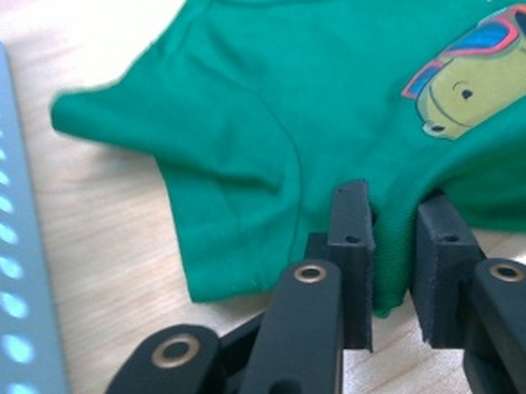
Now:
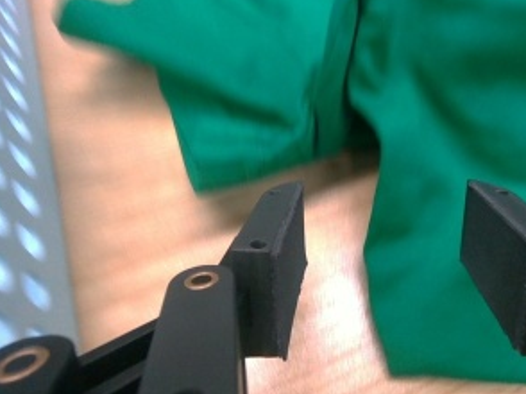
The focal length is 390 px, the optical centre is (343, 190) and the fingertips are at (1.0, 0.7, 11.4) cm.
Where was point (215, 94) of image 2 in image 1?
[210, 170]
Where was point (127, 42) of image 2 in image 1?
[112, 127]
